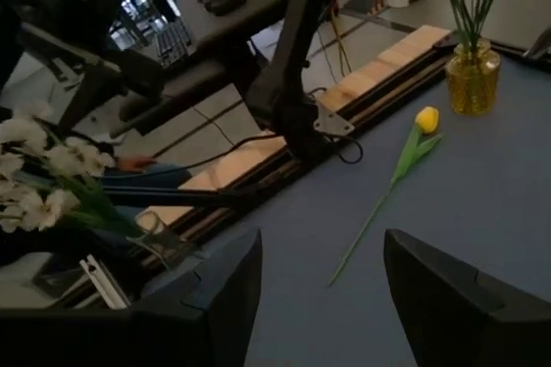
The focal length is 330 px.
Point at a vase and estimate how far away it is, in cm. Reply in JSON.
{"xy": [471, 69], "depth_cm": 47.2}
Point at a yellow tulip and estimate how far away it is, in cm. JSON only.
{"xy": [427, 120], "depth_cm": 50.4}
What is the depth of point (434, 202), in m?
0.440
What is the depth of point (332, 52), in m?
2.566
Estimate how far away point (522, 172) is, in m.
0.419
